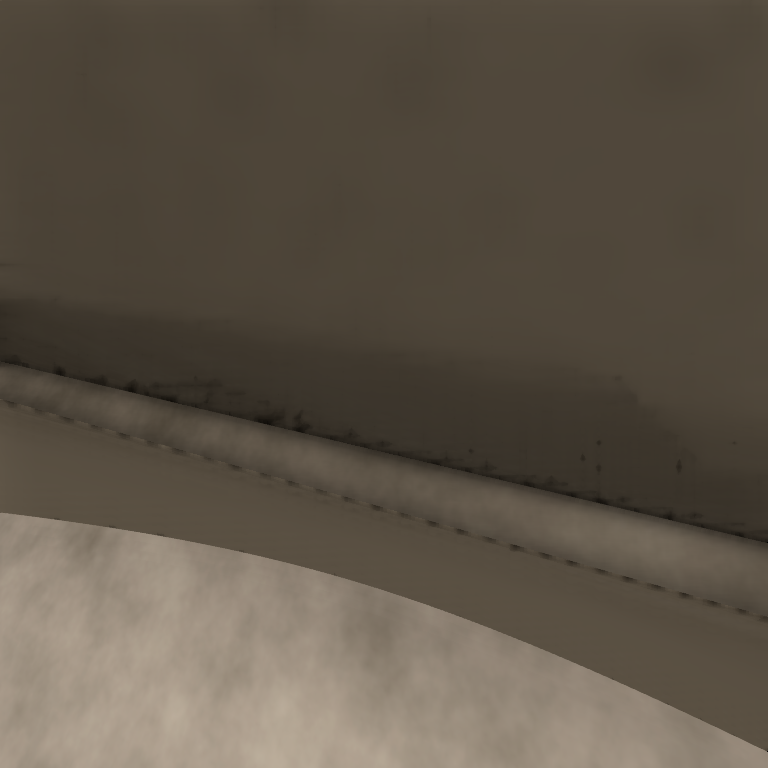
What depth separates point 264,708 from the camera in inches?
16.34

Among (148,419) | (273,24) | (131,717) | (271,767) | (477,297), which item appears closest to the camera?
(273,24)

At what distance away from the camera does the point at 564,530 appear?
1.416ft

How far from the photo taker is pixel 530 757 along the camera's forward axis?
355 mm

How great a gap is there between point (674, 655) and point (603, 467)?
1.009ft

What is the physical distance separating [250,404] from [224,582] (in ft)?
0.920

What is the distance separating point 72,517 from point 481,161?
0.292ft

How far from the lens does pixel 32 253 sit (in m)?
0.178

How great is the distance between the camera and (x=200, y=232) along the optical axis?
0.403ft

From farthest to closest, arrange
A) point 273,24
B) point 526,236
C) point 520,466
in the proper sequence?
point 520,466 → point 526,236 → point 273,24

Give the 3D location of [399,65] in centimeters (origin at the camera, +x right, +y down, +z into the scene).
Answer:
(0.3, -6.0, 6.1)

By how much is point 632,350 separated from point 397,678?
47.9 cm

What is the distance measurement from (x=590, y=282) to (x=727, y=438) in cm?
14.7

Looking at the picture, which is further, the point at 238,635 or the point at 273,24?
the point at 238,635

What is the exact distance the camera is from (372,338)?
16.6 centimetres

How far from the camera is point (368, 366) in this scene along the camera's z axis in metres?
0.202

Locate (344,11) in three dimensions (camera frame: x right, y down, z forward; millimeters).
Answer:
(-7, -65, 56)

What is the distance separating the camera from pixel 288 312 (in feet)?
0.538

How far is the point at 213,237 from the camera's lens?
0.406 feet

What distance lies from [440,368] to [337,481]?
1.265 ft

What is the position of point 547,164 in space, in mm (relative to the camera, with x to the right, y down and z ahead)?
(35, -48, 70)

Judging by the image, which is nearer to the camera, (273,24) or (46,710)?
(273,24)
